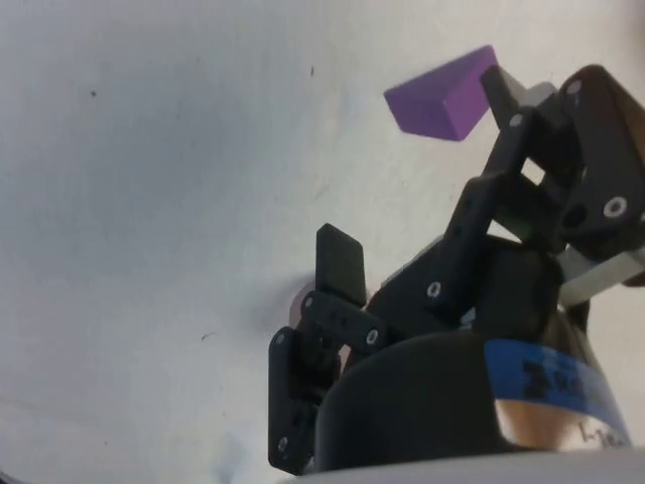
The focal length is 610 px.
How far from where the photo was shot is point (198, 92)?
12.69 inches

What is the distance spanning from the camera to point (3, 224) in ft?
1.27

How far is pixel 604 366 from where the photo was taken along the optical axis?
21.33 inches

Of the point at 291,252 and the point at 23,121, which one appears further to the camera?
the point at 291,252

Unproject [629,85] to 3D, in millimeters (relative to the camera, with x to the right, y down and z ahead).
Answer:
(163, -89, 330)

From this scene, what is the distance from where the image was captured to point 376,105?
0.33 meters

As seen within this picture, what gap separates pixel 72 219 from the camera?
386 millimetres

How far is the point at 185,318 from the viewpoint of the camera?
466 millimetres

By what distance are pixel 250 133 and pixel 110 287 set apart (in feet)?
0.56

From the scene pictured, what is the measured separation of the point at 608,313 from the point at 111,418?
44.3 cm

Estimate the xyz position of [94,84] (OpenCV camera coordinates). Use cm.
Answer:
(-11.8, -8.6, 31.7)

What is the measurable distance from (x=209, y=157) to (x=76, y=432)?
0.37m

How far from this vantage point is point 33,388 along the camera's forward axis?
531 mm

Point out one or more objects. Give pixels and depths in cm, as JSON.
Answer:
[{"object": "block", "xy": [443, 96], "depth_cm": 30.0}]

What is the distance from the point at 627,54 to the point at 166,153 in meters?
0.25

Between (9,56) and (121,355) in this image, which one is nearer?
(9,56)

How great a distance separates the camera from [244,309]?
1.512 feet

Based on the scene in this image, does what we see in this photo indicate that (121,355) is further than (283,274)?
Yes
